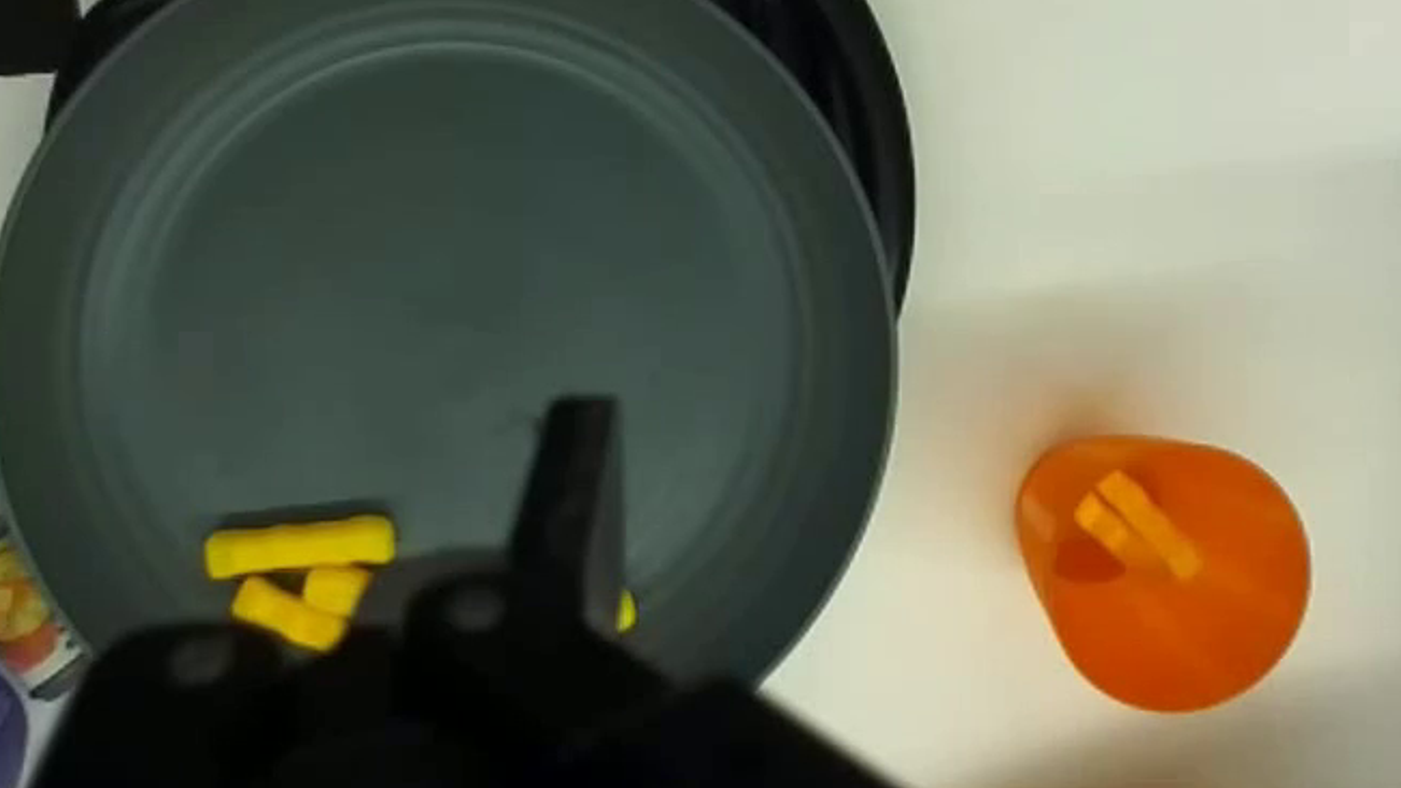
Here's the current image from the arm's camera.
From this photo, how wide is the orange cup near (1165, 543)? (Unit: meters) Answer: 0.076 meters
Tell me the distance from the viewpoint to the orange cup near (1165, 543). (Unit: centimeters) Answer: 43.9 centimeters
